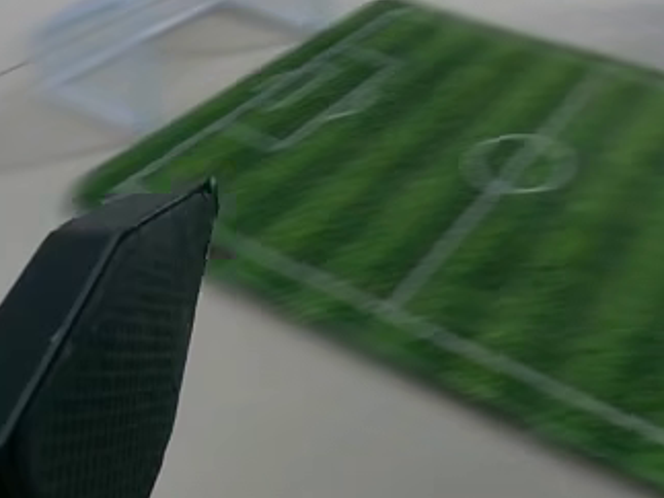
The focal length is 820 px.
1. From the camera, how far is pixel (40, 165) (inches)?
11.4 inches
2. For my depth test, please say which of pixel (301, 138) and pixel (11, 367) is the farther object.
pixel (301, 138)
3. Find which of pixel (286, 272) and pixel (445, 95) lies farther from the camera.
pixel (445, 95)
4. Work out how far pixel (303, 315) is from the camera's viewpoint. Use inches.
8.9 inches
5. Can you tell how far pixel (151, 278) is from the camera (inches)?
3.3 inches
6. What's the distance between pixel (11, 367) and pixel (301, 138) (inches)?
9.1 inches
